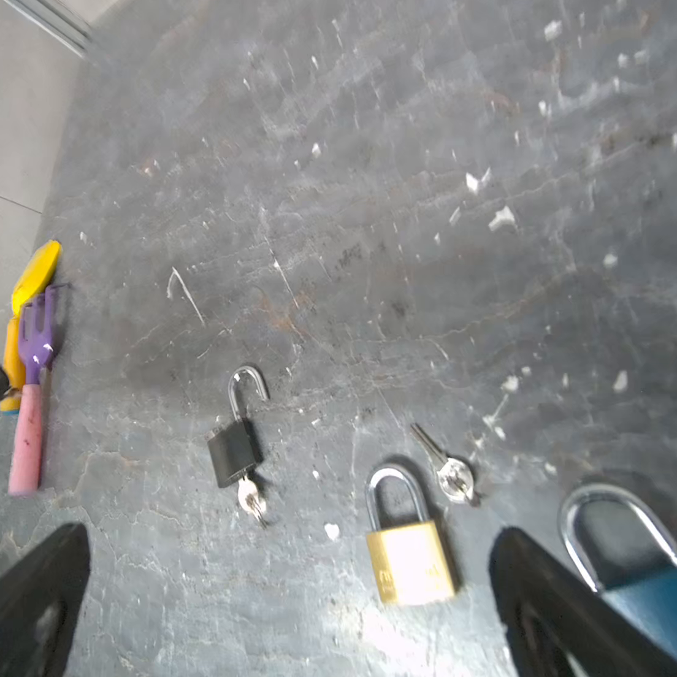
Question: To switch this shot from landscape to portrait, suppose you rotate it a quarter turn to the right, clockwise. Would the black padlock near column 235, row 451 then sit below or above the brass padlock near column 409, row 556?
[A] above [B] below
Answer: A

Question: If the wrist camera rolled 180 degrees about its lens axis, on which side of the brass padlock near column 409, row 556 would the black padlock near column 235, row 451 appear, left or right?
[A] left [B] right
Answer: B

